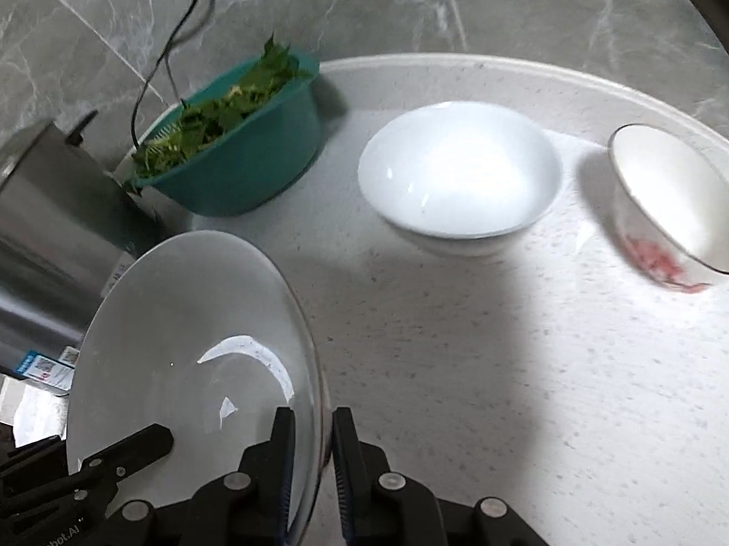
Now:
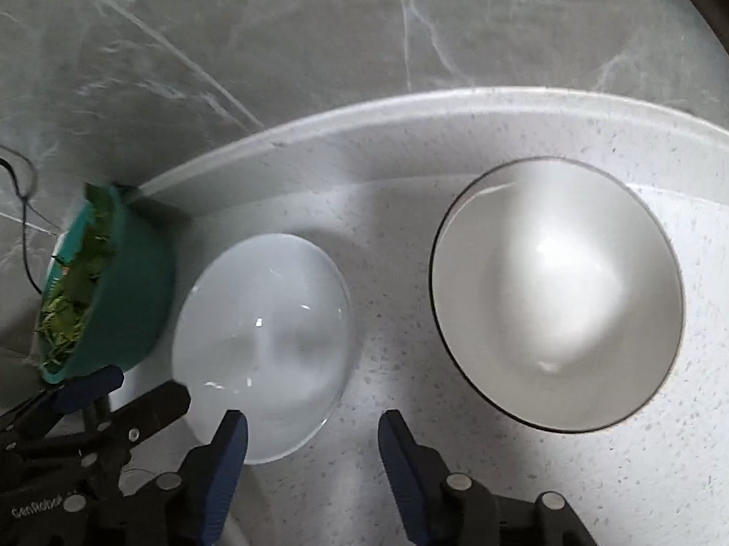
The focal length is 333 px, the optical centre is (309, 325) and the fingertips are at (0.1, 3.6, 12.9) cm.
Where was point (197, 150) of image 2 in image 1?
[398, 48]
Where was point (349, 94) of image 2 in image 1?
[544, 54]
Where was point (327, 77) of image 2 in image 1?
[534, 36]
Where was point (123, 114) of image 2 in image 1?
out of view
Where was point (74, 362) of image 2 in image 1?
[177, 176]
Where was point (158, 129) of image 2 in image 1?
[375, 17]
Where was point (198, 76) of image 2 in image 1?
out of view
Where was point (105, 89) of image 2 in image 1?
out of view
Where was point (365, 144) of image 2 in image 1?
[543, 92]
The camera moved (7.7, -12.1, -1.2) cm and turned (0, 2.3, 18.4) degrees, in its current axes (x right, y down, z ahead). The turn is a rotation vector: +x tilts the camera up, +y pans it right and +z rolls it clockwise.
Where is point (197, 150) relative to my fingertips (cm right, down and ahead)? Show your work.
Match in image 1: (398, 48)
Lens distortion: too large to triangulate
Depth: about 22.8 cm
Right of the camera: about -8.9 cm
Down from the camera: about -13.9 cm
From the fingertips = (right, down, depth) - fingertips = (-8.9, -13.9, 22.8) - (0.1, 3.6, 12.9) = (-9.0, -17.5, 9.9) cm
Between the fingers? no
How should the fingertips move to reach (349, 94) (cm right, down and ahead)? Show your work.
Match in image 1: (544, 54)
Lens distortion: too large to triangulate
Depth: about 15.8 cm
Right of the camera: about 2.3 cm
Down from the camera: about -13.3 cm
From the fingertips = (right, down, depth) - fingertips = (2.3, -13.3, 15.8) - (0.1, 3.6, 12.9) = (2.2, -16.9, 2.9) cm
Between the fingers? no
